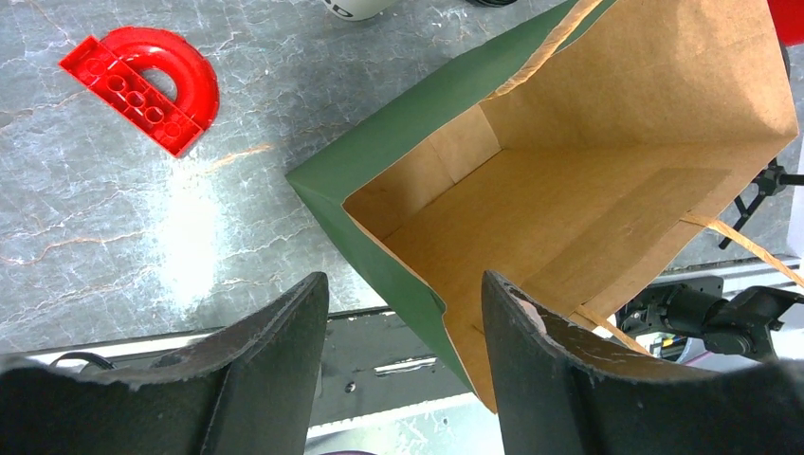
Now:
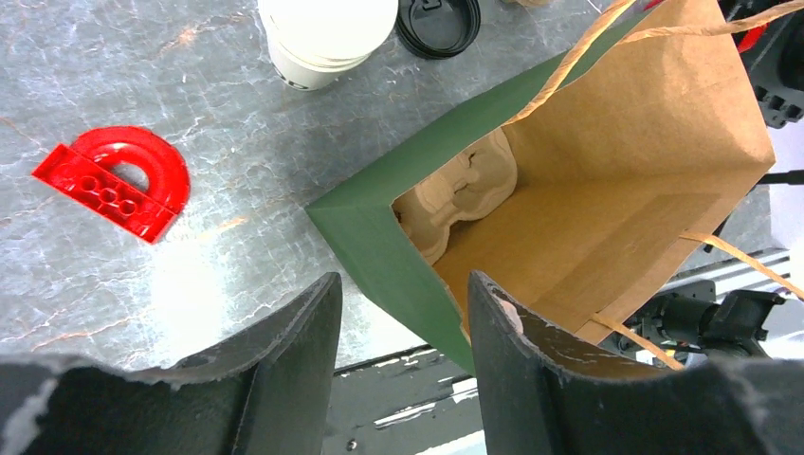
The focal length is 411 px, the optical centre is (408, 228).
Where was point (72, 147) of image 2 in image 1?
[102, 42]
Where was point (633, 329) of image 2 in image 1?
[635, 315]
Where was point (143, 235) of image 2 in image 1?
[168, 146]
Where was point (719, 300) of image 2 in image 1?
[728, 296]
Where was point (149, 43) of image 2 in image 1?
out of view
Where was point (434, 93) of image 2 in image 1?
[478, 43]
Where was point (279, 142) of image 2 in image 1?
[314, 71]
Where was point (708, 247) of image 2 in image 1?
[723, 244]
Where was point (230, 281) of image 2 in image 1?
[249, 207]
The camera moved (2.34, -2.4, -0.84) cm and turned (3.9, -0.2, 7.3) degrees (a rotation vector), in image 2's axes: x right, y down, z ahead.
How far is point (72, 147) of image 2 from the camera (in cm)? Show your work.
Same point in image 1: (102, 42)
Lens distortion: small
With the camera's turn undone = (102, 42) rotated by (-3.9, 0.2, -7.3) degrees = (93, 114)
Shift in y = 114 − 147 = -33 px
Pixels from centre = 114 − 228 = -114 px
Depth = (focal length × move down − pixels from centre × move ahead) ÷ shift = (411 × (-2.4) − (-114) × (-0.84)) ÷ (-33) = (-986.4 − 95.76) ÷ (-33) = -1082.16 ÷ (-33) = 32.8 cm
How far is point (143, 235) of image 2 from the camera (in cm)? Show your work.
Same point in image 1: (168, 146)
Lens distortion: small
With the camera's turn undone = (168, 146) rotated by (-3.9, 0.2, -7.3) degrees = (165, 205)
Shift in y = 205 − 235 = -30 px
Pixels from centre = 205 − 228 = -23 px
Depth = (focal length × move down − pixels from centre × move ahead) ÷ shift = (411 × (-2.4) − (-23) × (-0.84)) ÷ (-30) = (-986.4 − 19.32) ÷ (-30) = -1005.72 ÷ (-30) = 33.5 cm
